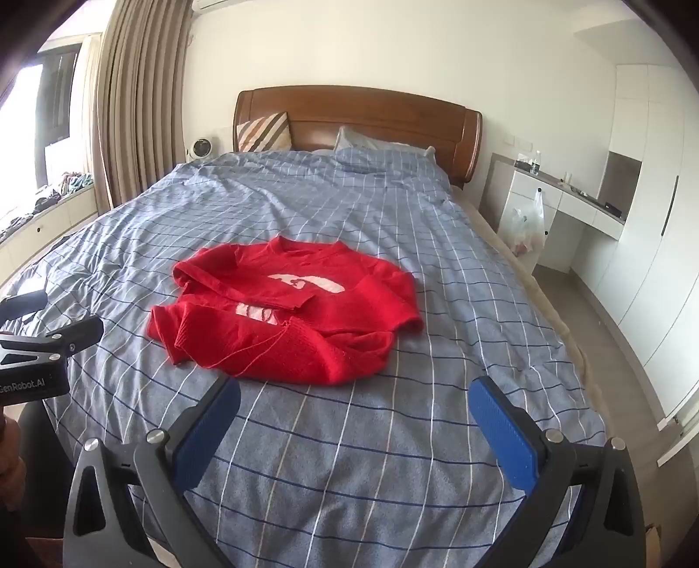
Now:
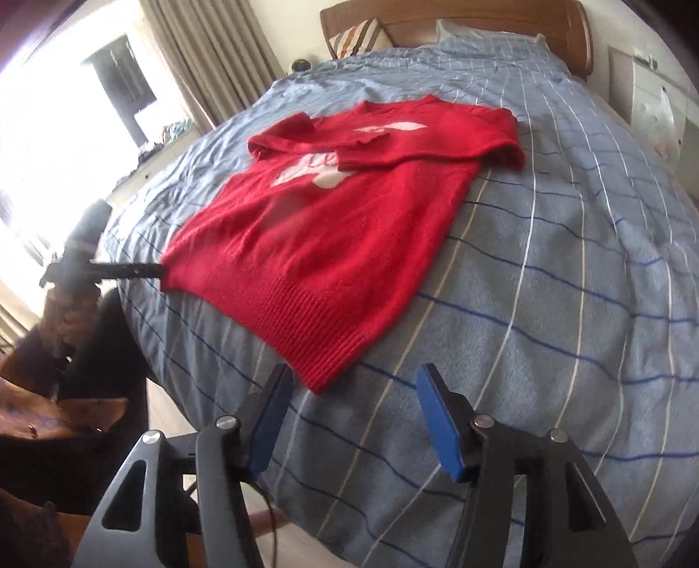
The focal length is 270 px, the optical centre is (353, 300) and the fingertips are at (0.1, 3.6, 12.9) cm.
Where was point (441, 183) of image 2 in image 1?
[368, 360]
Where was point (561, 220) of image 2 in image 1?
[452, 382]
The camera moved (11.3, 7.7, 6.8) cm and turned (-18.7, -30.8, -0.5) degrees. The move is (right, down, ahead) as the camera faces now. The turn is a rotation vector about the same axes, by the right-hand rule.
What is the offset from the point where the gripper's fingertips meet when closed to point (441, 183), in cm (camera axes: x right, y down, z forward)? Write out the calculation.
Match in image 1: (368, 360)
Lens distortion: too large to triangulate
Depth ≈ 20.8 cm
Right of the camera ≈ 7.7 cm
Down from the camera ≈ -10.1 cm
From the fingertips = (right, down, depth) − fingertips = (7.7, -10.1, 20.8) − (0.1, 3.6, 12.9) = (7.6, -13.7, 7.9) cm
Between the fingers? no
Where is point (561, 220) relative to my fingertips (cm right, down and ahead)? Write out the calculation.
Match in image 1: (452, 382)
Lens distortion: too large to triangulate
Depth ≈ 16.0 cm
Right of the camera ≈ 16.6 cm
Down from the camera ≈ -6.4 cm
From the fingertips = (right, down, depth) − fingertips = (16.6, -6.4, 16.0) − (0.1, 3.6, 12.9) = (16.5, -10.0, 3.1) cm
Between the fingers? no
